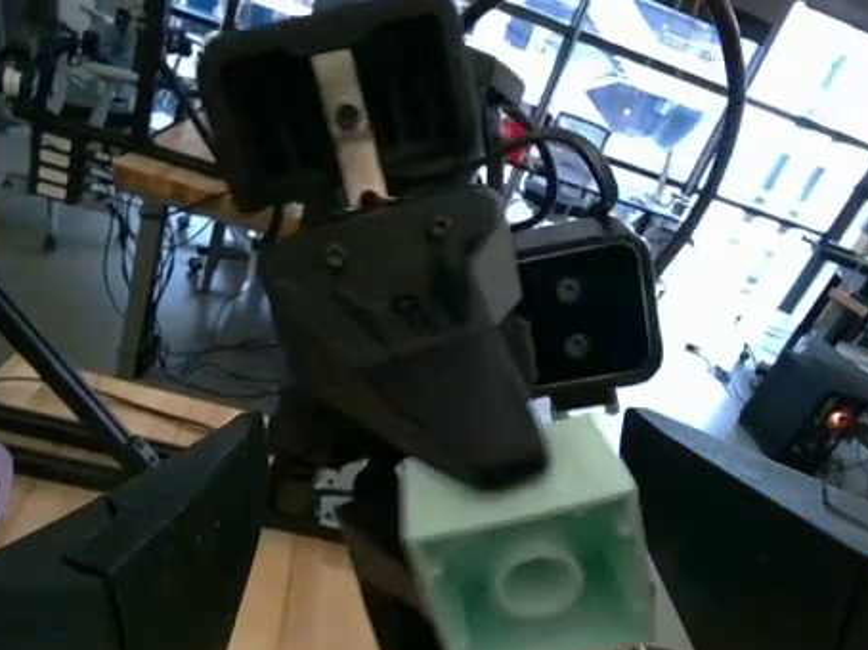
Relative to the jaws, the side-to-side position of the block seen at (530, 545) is 0.007 m to the right.
